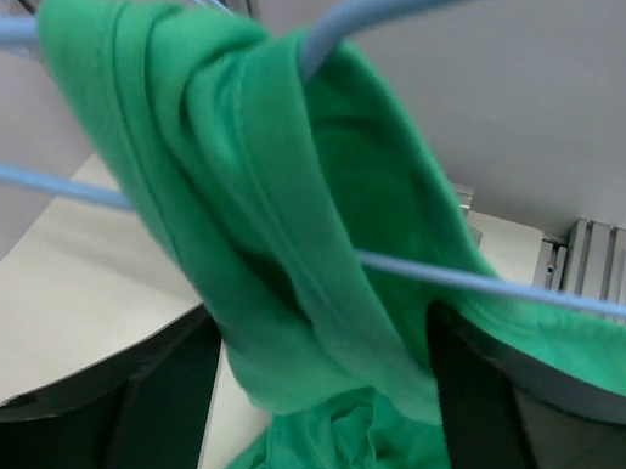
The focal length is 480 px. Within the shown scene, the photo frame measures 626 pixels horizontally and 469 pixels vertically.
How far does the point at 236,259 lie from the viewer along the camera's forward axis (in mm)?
118

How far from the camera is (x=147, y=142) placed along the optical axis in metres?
0.096

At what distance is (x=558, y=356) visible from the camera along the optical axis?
0.147 metres

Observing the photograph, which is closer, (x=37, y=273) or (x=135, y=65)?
(x=135, y=65)

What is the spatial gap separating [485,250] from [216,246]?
0.576 m

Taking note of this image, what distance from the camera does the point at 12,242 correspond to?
2.295 feet

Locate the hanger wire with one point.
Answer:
(506,288)

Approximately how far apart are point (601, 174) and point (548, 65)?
172 millimetres

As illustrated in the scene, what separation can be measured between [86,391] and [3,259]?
737mm

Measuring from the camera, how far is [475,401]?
0.327 feet

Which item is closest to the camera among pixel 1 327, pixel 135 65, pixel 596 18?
pixel 135 65

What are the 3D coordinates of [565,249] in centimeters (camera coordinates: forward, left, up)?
(63.4, -34.2, -2.1)

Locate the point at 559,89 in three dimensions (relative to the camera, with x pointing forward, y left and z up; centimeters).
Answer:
(48.4, -25.2, 14.8)

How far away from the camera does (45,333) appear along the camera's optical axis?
0.620 m

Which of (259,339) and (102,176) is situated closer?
(259,339)

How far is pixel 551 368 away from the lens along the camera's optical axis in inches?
3.58

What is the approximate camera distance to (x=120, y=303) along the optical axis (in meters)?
0.635

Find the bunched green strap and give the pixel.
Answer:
(287, 264)

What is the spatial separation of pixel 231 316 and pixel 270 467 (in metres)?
0.408
